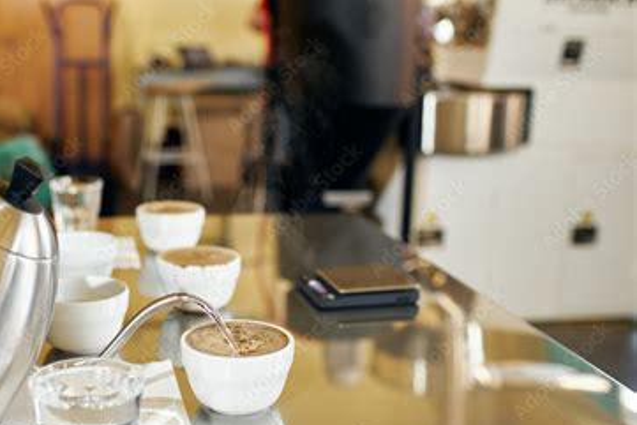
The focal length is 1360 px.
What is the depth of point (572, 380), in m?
1.258
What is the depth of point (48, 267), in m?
1.107
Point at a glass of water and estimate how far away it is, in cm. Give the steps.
Position in the image: (76, 201)
Edge pixels: (74, 230), (78, 177)
Size in pixels = sqrt((78 - 74)**2 + (230 - 177)**2) = 53 px
Real size ~ 6.8 cm
Depth = focal length * real size / size in pixels = 1360 * 6.8 / 53 = 174.5 cm
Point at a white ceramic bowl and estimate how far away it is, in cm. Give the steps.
Position in the image: (239, 376)
Edge pixels: (187, 378), (288, 372)
Size in pixels = sqrt((288 - 187)**2 + (378 - 372)**2) = 101 px
Real size ~ 8.6 cm
Depth = focal length * real size / size in pixels = 1360 * 8.6 / 101 = 115.8 cm
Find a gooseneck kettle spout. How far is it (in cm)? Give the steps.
Position in the image: (161, 307)
Edge pixels: (101, 351), (216, 311)
Size in pixels = sqrt((216 - 101)**2 + (351 - 311)**2) = 122 px
Real size ~ 10.8 cm
Depth = focal length * real size / size in pixels = 1360 * 10.8 / 122 = 120.4 cm
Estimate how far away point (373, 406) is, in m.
1.199
